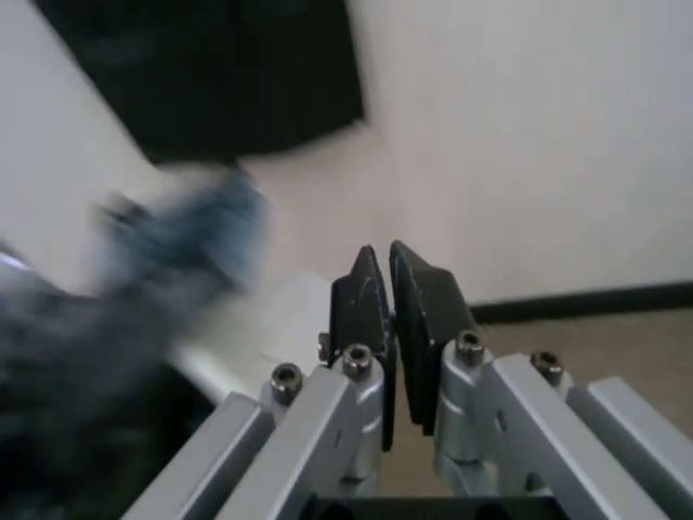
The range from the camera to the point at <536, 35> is 334 millimeters.
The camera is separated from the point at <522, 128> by 396 millimeters.
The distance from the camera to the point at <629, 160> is 408 millimeters.
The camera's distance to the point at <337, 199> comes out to 496 millimeters.
